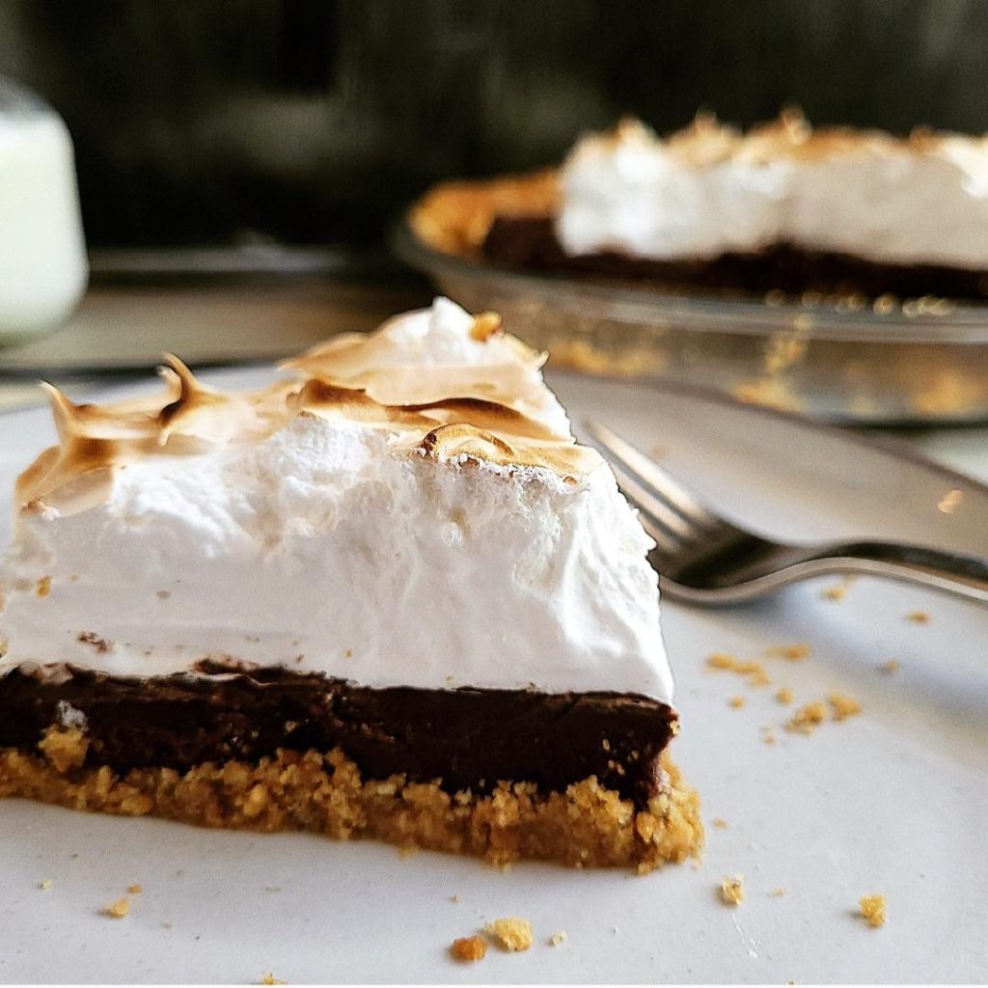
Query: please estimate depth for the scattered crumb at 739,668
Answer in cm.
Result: 22.3 cm
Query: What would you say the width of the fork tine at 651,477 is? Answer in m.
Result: 0.004 m
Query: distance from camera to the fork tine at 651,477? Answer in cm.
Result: 25.3 cm
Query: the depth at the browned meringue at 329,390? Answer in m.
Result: 0.211 m
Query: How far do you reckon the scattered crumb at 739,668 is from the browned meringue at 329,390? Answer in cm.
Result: 6.3 cm
